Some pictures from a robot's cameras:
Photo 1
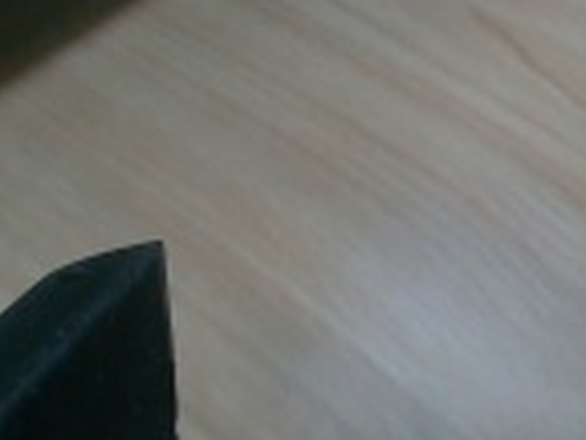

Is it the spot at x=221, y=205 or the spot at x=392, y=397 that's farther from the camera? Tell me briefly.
The spot at x=221, y=205, by depth.
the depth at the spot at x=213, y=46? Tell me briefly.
18.8 centimeters from the camera.
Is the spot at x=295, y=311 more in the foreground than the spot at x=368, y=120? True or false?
True.
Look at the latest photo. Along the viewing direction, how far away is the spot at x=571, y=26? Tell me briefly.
17.3 centimeters from the camera.
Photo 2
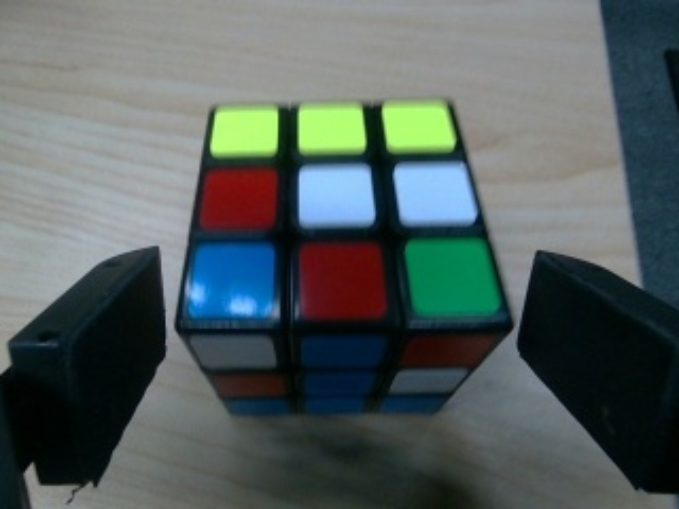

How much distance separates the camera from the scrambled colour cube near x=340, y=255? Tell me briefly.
Maybe 7.5 centimeters.
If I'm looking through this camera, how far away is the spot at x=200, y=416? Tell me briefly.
12.1 centimeters, roughly.
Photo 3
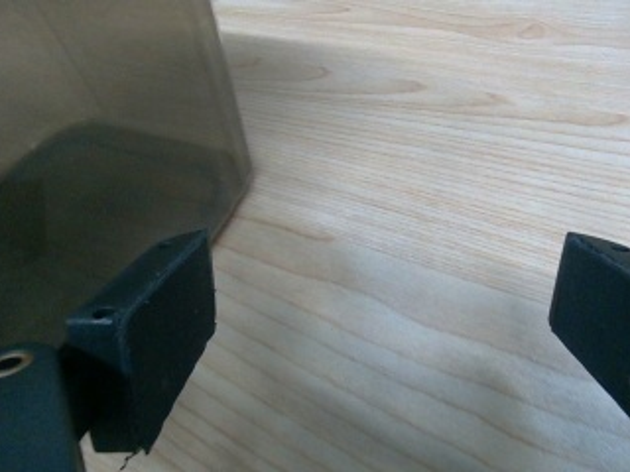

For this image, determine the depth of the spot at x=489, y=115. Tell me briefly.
Roughly 17.7 centimeters.
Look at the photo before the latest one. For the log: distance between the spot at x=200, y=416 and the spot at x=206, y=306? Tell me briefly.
About 6.5 centimeters apart.
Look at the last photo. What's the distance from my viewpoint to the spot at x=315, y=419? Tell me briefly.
About 11.7 centimeters from the camera.
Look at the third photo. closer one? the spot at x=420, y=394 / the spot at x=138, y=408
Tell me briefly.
It's the spot at x=138, y=408.
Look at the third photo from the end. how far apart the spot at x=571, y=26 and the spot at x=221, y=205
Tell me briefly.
That's roughly 7.8 centimeters.
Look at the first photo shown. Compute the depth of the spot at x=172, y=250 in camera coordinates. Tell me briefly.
Somewhere near 15.8 centimeters.
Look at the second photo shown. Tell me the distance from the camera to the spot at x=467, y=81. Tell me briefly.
19.8 centimeters, roughly.
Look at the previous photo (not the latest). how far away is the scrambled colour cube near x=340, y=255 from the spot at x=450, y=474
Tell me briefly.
My estimate is 7.4 centimeters.
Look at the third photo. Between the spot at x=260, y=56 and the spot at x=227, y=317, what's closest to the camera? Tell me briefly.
Pretty sure it's the spot at x=227, y=317.
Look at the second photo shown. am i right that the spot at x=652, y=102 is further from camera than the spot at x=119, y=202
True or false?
True.
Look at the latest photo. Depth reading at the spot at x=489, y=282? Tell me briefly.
Its depth is about 13.1 centimeters.
